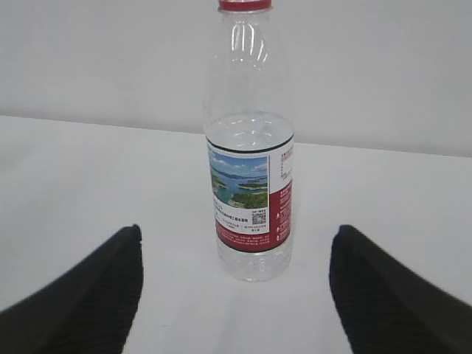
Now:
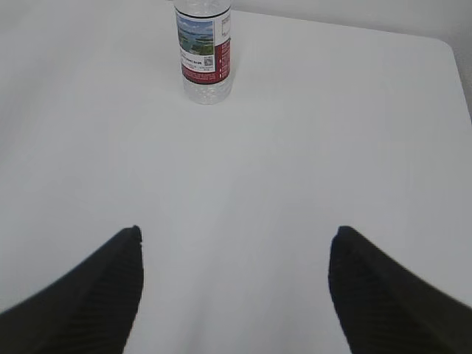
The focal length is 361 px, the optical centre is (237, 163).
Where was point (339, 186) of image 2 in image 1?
out of view
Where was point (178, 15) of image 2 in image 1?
[211, 150]
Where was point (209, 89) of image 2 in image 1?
[258, 259]
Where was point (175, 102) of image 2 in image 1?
[205, 277]
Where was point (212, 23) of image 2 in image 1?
[267, 159]
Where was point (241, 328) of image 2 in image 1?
out of view
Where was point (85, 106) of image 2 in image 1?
hidden
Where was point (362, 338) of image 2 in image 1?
on the gripper
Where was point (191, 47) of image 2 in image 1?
[231, 197]
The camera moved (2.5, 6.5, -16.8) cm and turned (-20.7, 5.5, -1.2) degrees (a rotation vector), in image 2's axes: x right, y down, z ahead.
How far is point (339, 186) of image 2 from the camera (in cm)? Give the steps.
Match in image 1: out of view, so can't triangulate
Estimated depth ≈ 40.8 cm
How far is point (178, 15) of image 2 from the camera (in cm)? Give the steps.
Match in image 1: (211, 150)
Lens distortion: small
Corrected for the turn = (211, 150) rotated by (20.7, -5.5, 1.2) degrees = (173, 9)
Disparity in y = 9 - 15 = -6 px, too small to triangulate
Estimated depth ≈ 39.9 cm
